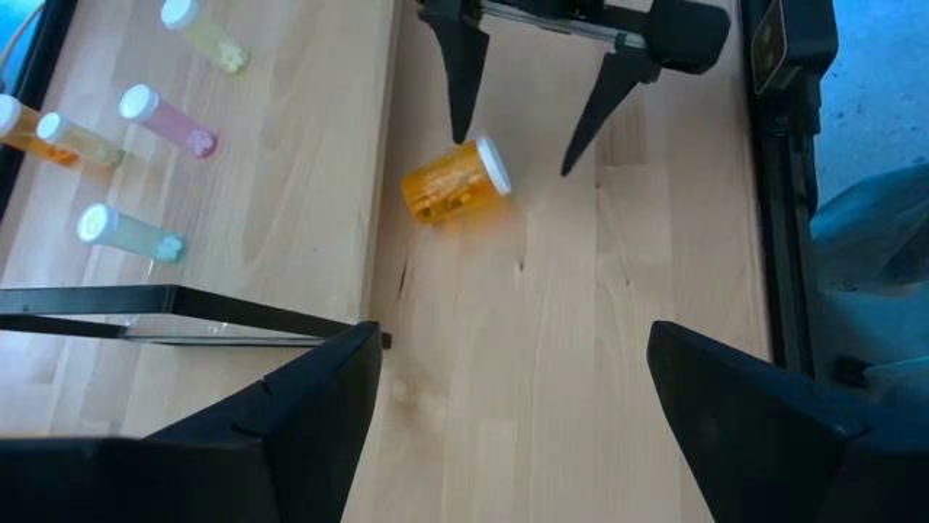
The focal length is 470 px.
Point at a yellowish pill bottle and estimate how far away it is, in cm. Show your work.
Location: (462, 180)
Edges: (407, 201), (501, 162)
Apparent size = √((501 - 407)² + (201 - 162)²) = 102 px
True size ≈ 6.9 cm
Depth = focal length × true size / apparent size = 470 × 6.9 / 102 = 31.8 cm
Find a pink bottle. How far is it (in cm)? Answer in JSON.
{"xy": [147, 109], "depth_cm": 32.3}
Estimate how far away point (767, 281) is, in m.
0.28
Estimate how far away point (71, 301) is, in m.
0.18
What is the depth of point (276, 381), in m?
0.07
